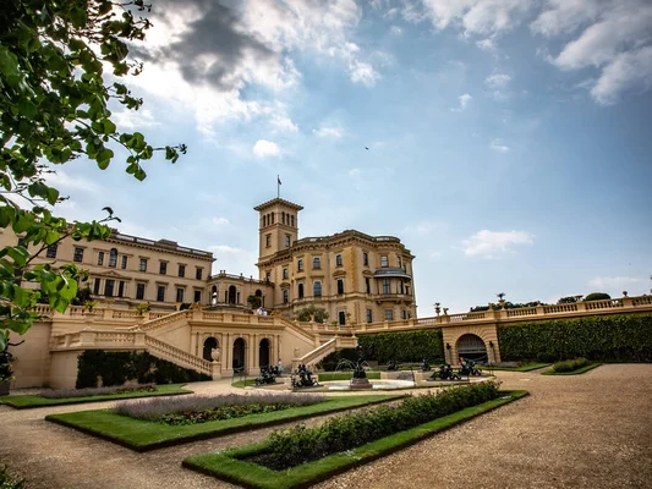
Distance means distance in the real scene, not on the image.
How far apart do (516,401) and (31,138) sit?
15.2m

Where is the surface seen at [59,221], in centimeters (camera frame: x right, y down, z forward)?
(-229, -19, 339)

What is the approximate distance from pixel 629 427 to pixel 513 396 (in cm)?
510

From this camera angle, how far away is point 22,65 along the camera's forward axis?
3142 millimetres

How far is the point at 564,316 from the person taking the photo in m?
29.6

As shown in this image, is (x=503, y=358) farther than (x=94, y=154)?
Yes

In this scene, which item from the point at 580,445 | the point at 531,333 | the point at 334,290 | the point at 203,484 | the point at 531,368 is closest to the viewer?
the point at 203,484

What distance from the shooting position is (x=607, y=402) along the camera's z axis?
12.6 metres

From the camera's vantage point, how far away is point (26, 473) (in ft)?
23.1

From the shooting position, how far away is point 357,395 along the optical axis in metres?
16.3

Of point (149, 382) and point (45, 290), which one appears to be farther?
point (149, 382)

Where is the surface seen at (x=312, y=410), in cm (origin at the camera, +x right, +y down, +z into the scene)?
(-42, 509, 1233)

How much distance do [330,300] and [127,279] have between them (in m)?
25.8

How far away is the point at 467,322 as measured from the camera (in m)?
33.9

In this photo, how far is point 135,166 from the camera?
3.62 metres

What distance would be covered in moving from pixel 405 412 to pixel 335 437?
259cm

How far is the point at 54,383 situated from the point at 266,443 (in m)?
20.0

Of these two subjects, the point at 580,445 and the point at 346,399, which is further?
the point at 346,399

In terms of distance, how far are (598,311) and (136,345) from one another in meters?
30.2

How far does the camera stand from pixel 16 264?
2.80 m

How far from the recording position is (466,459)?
7.47m

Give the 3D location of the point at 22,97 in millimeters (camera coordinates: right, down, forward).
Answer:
(-1996, -968, 2588)

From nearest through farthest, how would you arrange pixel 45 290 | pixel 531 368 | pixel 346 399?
1. pixel 45 290
2. pixel 346 399
3. pixel 531 368
